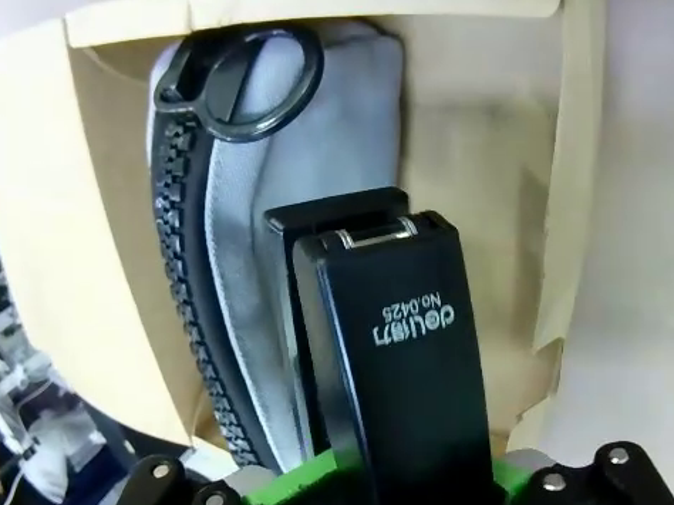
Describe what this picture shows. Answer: A green and black gripper is at a black deli stapler over an open tan container that holds a gray pouch with a large black zipper.
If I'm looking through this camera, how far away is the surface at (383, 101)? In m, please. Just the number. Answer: 0.192
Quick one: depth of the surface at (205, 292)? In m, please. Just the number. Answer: 0.166
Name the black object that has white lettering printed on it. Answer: It is a stapler.
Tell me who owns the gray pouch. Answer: I can't tell from the photo who owns the gray pouch.
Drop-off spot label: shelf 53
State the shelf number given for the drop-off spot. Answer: Shelf 53
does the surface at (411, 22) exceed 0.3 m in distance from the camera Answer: No.
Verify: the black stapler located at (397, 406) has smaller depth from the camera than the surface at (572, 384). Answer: Yes.
